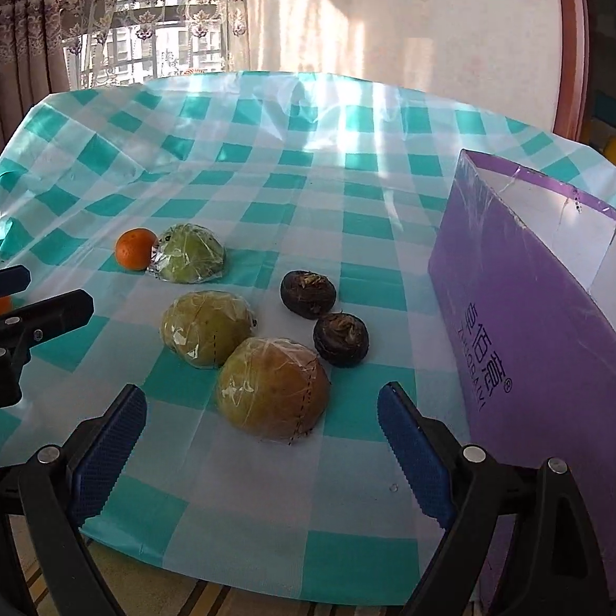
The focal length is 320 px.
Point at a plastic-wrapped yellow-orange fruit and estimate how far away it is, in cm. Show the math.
Pixel: (274, 386)
Opposite edges: (224, 365), (323, 410)
Size in the image = sqrt((323 - 224)^2 + (410 - 365)^2) = 109 px
True size ≈ 5.9 cm
Distance = focal length * true size / size in the image = 320 * 5.9 / 109 = 17.3 cm
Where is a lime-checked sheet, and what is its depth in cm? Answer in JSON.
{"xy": [329, 175], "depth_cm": 47.3}
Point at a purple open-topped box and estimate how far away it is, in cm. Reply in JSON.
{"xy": [513, 237], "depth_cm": 11.7}
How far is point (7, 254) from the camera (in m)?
0.319
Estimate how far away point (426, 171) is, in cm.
46.5
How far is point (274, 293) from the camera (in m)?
0.257
